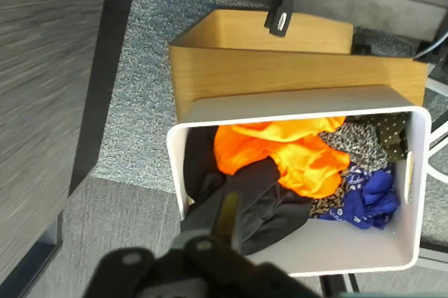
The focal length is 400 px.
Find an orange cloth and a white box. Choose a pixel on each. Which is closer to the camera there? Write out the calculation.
Orange cloth: pixel (286, 141), depth: about 64.0 cm
White box: pixel (330, 248), depth: about 75.6 cm
Depths: 64.0 < 75.6
Closer to the camera: orange cloth
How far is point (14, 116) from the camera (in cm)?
77.4
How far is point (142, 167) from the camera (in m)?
1.57
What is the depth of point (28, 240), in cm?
108.0
